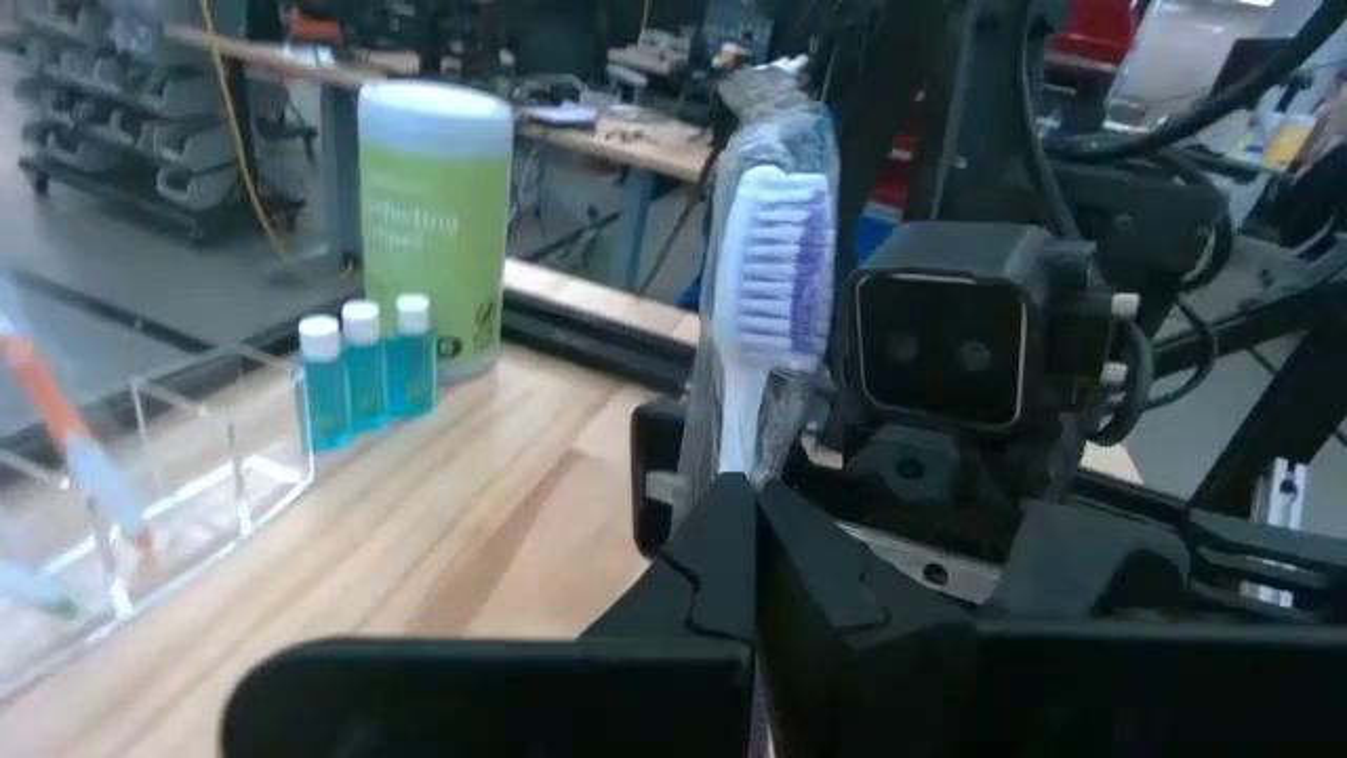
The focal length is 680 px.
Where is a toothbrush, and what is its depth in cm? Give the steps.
Position in the image: (773, 262)
Edges: (712, 317), (827, 326)
Size in the image = √((827 − 712)² + (326 − 317)²) = 115 px
True size ≈ 2.0 cm
Depth = focal length × true size / size in the image = 680 × 2.0 / 115 = 11.8 cm
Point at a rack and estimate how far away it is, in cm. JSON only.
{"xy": [129, 135], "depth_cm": 240.7}
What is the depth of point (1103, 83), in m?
3.140
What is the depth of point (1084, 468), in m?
0.589
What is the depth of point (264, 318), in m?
2.209
